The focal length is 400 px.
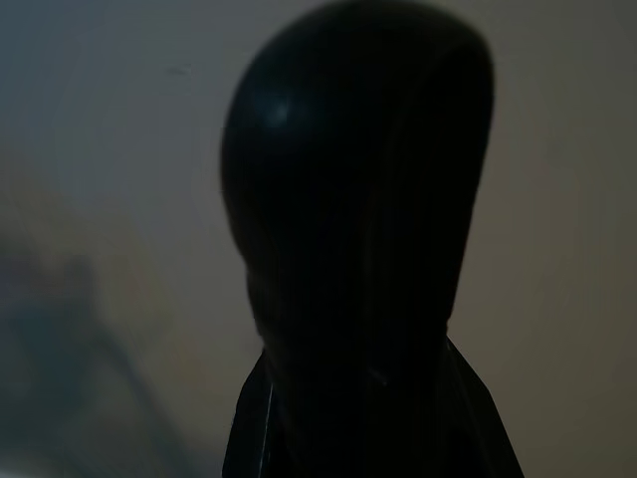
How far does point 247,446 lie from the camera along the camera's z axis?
68 millimetres

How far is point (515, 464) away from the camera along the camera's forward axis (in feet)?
0.227

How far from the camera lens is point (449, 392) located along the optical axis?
0.245 ft

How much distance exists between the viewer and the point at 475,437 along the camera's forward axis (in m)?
0.070

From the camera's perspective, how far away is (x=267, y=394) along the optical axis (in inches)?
2.84

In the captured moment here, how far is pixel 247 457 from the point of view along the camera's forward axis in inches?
2.61

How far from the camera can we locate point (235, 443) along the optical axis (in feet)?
0.229
